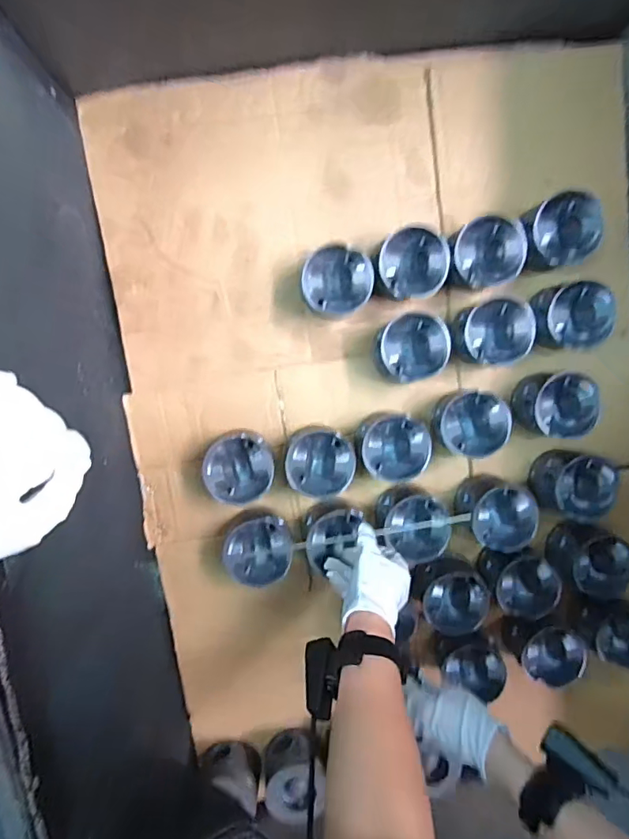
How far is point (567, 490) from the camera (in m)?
0.66
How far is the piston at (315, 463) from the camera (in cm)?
67.6
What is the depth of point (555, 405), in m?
0.65
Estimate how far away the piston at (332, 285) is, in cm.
65.6
